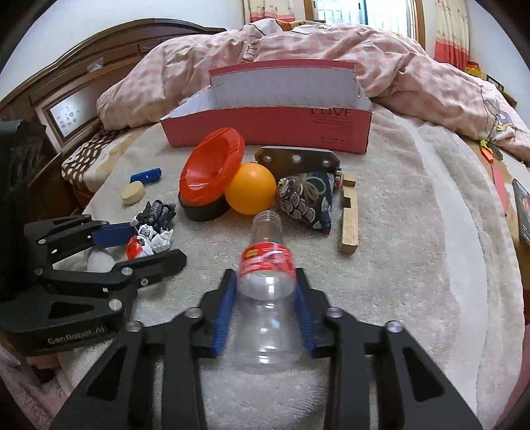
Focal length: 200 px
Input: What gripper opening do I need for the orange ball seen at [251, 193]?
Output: Best guess: 3.3 cm.
